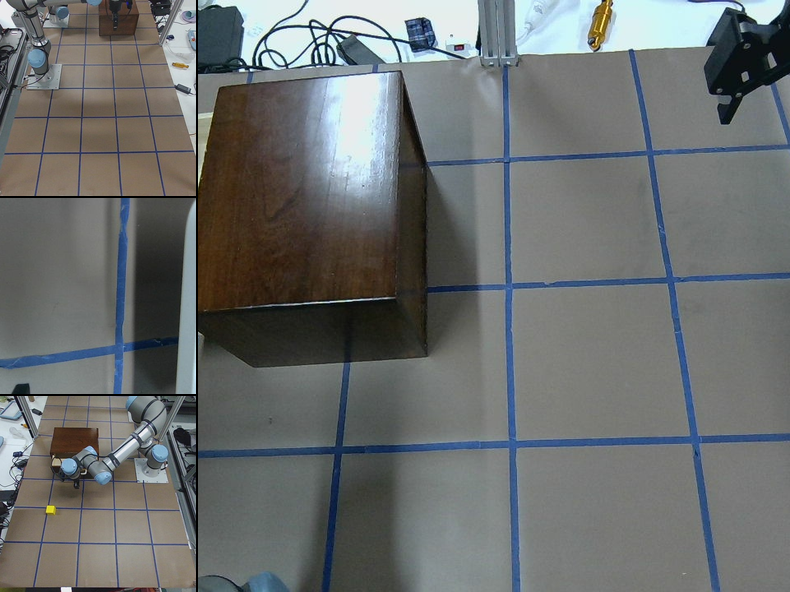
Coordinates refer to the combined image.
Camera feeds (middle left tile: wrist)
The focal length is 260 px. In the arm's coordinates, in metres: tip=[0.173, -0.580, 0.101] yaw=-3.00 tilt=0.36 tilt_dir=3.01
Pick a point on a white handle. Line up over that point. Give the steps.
White handle: pixel (194, 300)
Spot straight below the gripper: (64, 333)
Error right in the picture ≈ 0.039 m
Error up in the picture ≈ 0.058 m
Picture right, in the arm's axes = (cos(yaw), sin(yaw)) = (cos(-3.00), sin(-3.00)) = (-0.990, -0.141)
Picture up, in the arm's axes = (-sin(yaw), cos(yaw)) = (0.141, -0.990)
Move = error right × picture right + error up × picture up = 0.039 × (-0.990, -0.141) + 0.058 × (0.141, -0.990) = (-0.030, -0.063) m
Goal = tip + move = (0.173, -0.580) + (-0.030, -0.063) = (0.143, -0.643) m
Length of the move = √((-0.030)² + (-0.063)²) = 0.070 m
Already lined up (within 0.02 m)? 0.070 ≥ 0.02, so no
